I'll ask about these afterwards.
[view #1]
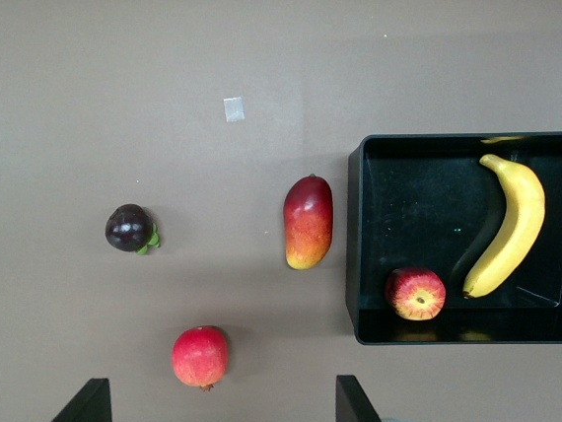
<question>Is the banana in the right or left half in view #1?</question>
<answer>right</answer>
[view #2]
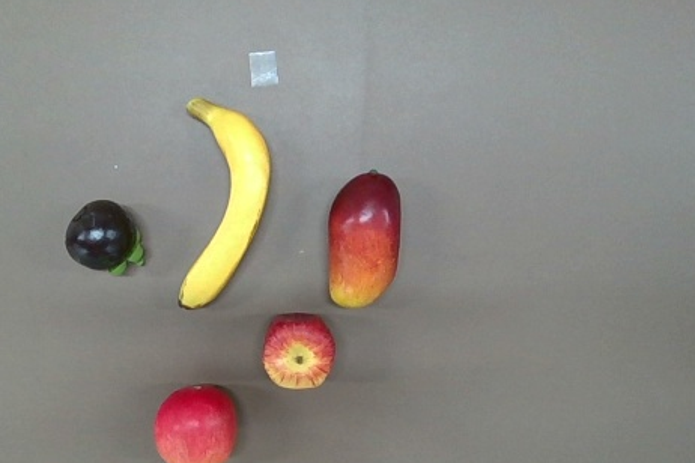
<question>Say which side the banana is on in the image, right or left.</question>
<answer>left</answer>
